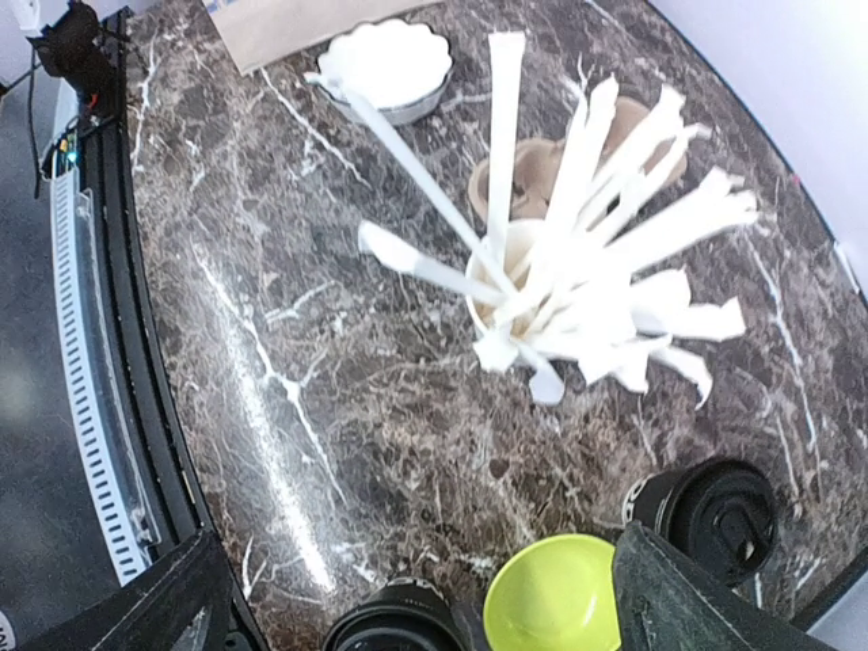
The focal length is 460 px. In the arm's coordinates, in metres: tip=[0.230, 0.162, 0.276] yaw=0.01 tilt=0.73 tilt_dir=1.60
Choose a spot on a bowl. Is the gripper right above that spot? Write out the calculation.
Bowl: at (549, 602)
Where the gripper would land: (432, 488)
Offset right in the image: about 0.090 m
Offset up in the image: about -0.096 m
Image right, in the arm's axes = (cos(yaw), sin(yaw)) = (cos(0.01), sin(0.01)) = (1.000, 0.010)
Image up, in the arm's axes = (-sin(yaw), cos(yaw)) = (-0.010, 1.000)
Move = offset right * image right + offset up * image up = 0.090 * (1.000, 0.010) + (-0.096) * (-0.010, 1.000) = (0.091, -0.095) m
New position = tip + move = (0.230, 0.162) + (0.091, -0.095) = (0.321, 0.067) m
Length of the move = sqrt(0.091^2 + (-0.095)^2) = 0.132 m
Lined up (within 0.02 m)? 0.132 >= 0.02, so no
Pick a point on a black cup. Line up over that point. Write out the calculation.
Black cup: at (712, 509)
Where the gripper would land: (432, 488)
Offset right in the image: about 0.165 m
Offset up in the image: about -0.018 m
Image right, in the arm's axes = (cos(yaw), sin(yaw)) = (cos(0.01), sin(0.01)) = (1.000, 0.010)
Image up, in the arm's axes = (-sin(yaw), cos(yaw)) = (-0.010, 1.000)
Move = offset right * image right + offset up * image up = 0.165 * (1.000, 0.010) + (-0.018) * (-0.010, 1.000) = (0.165, -0.016) m
New position = tip + move = (0.230, 0.162) + (0.165, -0.016) = (0.395, 0.146) m
Length of the move = sqrt(0.165^2 + (-0.016)^2) = 0.166 m
Already lined up (within 0.02 m)? 0.166 >= 0.02, so no
